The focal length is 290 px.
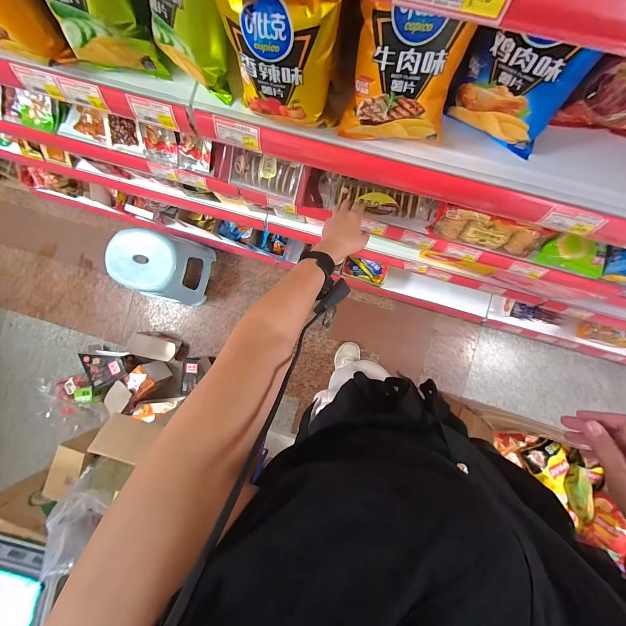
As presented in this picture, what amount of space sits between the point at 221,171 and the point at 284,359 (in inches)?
20.29

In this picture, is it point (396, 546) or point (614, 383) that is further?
point (614, 383)

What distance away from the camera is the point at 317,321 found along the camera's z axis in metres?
1.287

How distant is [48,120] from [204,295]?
0.734m

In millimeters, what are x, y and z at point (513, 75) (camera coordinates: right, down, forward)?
(213, -252, 308)

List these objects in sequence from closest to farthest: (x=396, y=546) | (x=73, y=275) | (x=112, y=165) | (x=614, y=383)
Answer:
1. (x=396, y=546)
2. (x=112, y=165)
3. (x=614, y=383)
4. (x=73, y=275)

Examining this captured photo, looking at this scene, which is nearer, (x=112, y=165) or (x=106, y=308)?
(x=112, y=165)

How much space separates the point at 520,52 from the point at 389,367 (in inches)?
45.35

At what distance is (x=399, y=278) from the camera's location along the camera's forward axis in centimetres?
116.0

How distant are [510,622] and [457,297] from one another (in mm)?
1181

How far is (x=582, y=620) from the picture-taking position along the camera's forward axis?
15.0 centimetres

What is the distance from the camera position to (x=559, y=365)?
1236mm

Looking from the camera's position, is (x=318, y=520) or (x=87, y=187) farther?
(x=87, y=187)

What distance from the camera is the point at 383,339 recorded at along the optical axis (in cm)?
132.0

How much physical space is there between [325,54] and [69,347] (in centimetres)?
162.1

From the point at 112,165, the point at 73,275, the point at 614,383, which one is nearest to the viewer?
the point at 112,165

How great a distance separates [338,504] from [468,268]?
84.3cm

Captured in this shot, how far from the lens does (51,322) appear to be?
1364 mm

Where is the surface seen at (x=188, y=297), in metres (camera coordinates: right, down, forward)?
(-0.529, -0.066, 1.238)

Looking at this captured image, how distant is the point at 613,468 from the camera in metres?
0.295

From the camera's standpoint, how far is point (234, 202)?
0.907 meters

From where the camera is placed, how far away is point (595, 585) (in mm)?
176

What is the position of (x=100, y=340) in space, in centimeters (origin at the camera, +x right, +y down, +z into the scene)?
(-98.7, 12.7, 135.2)
